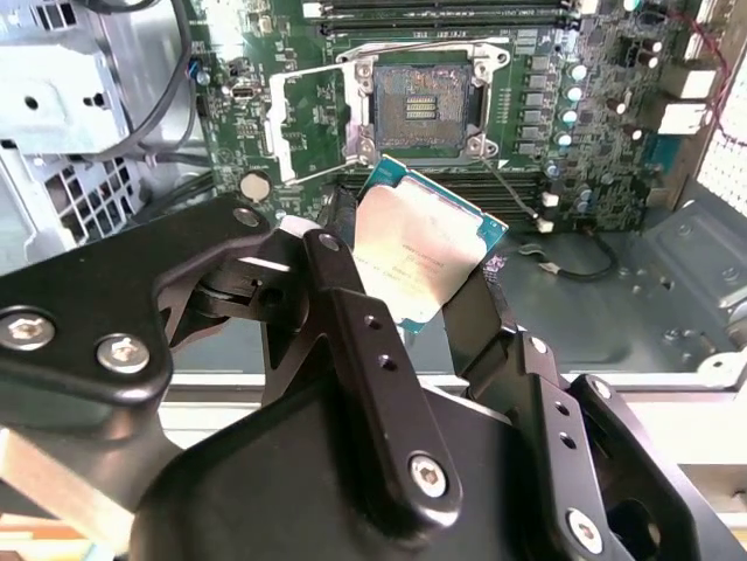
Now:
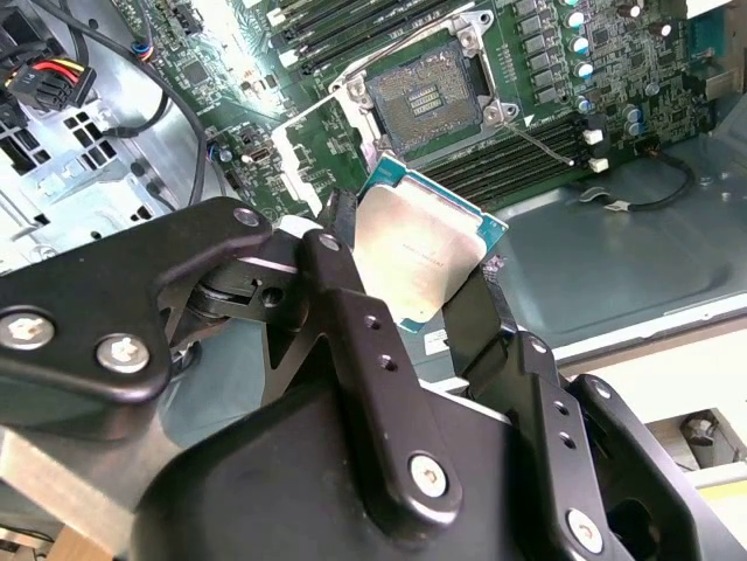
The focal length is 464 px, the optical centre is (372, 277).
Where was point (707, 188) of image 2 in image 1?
[623, 278]
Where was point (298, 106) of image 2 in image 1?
[299, 61]
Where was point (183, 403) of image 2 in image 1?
hidden
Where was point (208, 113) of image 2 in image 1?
[201, 27]
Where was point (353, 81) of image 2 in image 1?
[363, 60]
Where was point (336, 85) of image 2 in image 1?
[344, 58]
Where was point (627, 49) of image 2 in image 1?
[601, 137]
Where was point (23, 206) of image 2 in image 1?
out of view
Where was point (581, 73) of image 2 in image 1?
[560, 141]
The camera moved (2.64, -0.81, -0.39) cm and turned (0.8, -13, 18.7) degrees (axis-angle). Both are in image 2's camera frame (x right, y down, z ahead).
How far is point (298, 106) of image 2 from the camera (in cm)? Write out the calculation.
Same point in image 1: (299, 61)
Lens distortion: small
Without the rotation = (299, 61) rotated by (-0.8, 13, -18.7) degrees = (341, 91)
Parallax in x = 341 − 298 = 43 px
Pixels from centre = 341 − 372 = -31 px
Depth = (focal length × move right − pixels from centre × move ahead) ÷ parallax = (464 × 2.64 − (-31) × (-0.39)) ÷ 43 = (1224.96 − 12.09) ÷ 43 = 1212.87 ÷ 43 = 28.2 cm
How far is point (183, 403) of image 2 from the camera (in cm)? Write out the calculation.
Same point in image 1: hidden, so can't triangulate
Estimated depth ≈ 30.4 cm
